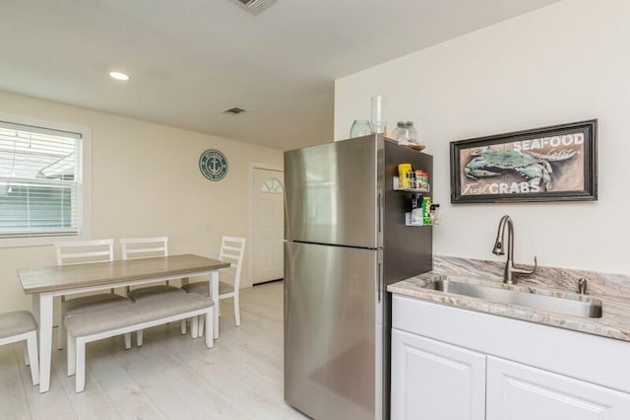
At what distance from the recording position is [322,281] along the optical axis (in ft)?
5.69

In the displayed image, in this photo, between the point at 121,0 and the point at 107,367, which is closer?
the point at 121,0

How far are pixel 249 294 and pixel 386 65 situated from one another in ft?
12.0

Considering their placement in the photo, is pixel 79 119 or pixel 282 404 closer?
pixel 282 404

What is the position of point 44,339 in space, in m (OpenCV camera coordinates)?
(-1.84, 0.88, 2.08)

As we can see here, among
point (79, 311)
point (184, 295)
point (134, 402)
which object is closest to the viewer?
point (134, 402)

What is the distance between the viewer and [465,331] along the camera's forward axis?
4.50 feet

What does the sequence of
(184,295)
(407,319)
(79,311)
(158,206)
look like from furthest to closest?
(158,206), (184,295), (79,311), (407,319)

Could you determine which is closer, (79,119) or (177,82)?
(177,82)

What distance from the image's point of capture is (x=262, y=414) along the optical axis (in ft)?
6.19

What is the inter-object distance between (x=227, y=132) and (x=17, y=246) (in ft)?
8.59

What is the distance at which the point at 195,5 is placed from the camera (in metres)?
1.65

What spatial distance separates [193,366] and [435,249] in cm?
209

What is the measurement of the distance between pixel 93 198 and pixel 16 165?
0.70 metres

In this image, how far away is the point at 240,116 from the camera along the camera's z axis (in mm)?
3633

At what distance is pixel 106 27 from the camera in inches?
73.4

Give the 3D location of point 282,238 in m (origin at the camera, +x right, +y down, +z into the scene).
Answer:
(-0.61, 0.52, 5.62)

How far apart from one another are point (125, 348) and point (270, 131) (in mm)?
3006

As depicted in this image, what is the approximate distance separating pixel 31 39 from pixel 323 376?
9.22 feet

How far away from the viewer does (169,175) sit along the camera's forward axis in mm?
4098

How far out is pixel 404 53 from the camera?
2164 mm

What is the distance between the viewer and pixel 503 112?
1793 millimetres

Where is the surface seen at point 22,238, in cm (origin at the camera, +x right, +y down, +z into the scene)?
(-292, 28, 305)
